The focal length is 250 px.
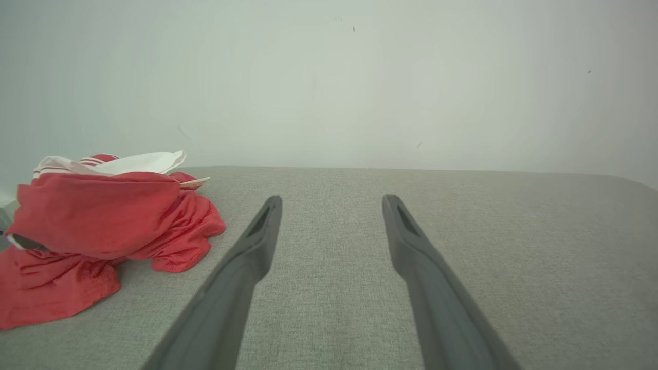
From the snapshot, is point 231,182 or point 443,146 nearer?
point 231,182

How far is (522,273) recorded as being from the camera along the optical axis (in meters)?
0.25

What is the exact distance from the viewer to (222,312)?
0.06 metres

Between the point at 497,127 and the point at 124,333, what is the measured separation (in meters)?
0.79

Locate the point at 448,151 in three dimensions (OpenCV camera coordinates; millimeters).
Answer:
(311, -118, 648)

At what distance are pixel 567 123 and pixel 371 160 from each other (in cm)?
51.7

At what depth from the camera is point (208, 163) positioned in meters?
0.64

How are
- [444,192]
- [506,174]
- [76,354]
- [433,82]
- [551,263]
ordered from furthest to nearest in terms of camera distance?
[433,82] → [506,174] → [444,192] → [551,263] → [76,354]

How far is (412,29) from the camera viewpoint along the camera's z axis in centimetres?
51.9

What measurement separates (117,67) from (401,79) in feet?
2.13

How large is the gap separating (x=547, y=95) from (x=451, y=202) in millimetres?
494

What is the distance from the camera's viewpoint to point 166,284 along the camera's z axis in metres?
0.23

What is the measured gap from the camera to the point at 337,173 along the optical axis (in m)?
0.44

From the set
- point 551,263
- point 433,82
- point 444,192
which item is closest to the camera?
point 551,263

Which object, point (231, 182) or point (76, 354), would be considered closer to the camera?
point (76, 354)

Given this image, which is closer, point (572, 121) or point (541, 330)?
point (541, 330)

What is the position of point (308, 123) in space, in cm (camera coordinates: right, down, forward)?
(-5.4, -17.9, 60.5)

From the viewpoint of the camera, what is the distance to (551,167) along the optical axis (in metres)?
0.67

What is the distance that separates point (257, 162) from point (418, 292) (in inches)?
24.63

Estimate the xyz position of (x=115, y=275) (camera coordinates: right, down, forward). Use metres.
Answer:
(-0.207, 0.076, 0.229)

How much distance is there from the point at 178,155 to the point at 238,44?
341 millimetres

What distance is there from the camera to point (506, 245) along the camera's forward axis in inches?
11.15

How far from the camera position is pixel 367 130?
0.62 meters
